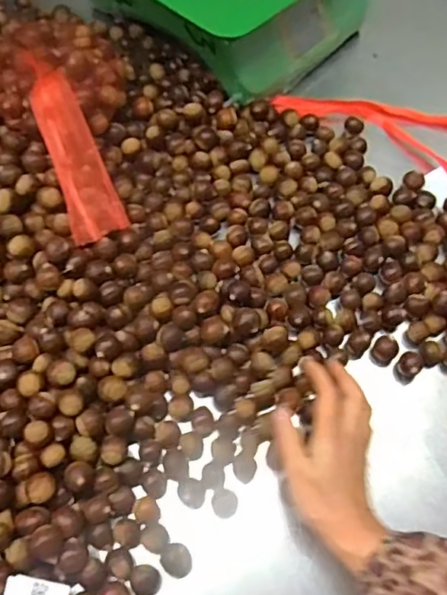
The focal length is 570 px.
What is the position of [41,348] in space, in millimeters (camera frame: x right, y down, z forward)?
(-157, 45, 492)

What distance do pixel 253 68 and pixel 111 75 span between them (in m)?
0.154

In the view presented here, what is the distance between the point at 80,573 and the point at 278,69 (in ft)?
1.791

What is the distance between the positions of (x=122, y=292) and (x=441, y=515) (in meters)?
0.346

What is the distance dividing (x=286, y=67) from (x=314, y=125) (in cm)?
7.7

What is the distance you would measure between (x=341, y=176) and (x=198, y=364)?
0.262m

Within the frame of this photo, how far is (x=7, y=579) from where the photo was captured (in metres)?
0.400

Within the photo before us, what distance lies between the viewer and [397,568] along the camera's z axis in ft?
1.211

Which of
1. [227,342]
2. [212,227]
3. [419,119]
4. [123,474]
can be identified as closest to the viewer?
[123,474]

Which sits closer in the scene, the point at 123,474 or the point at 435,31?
the point at 123,474

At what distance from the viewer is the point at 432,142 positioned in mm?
660

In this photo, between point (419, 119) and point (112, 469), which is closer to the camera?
point (112, 469)

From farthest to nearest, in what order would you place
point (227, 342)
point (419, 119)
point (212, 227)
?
point (419, 119)
point (212, 227)
point (227, 342)

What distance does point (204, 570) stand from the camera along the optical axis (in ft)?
1.504

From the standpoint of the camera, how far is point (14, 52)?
0.567 meters

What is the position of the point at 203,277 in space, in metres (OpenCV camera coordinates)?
(-0.019, -0.019, 0.553)

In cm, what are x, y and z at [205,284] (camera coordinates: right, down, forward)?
(-1.7, -1.2, 55.2)

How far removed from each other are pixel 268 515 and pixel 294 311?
18.7 centimetres

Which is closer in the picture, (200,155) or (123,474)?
(123,474)

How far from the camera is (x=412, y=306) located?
0.552 m

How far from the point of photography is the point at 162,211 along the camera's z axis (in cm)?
58.8

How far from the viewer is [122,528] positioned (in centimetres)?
44.8

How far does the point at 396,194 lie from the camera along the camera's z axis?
0.612 m
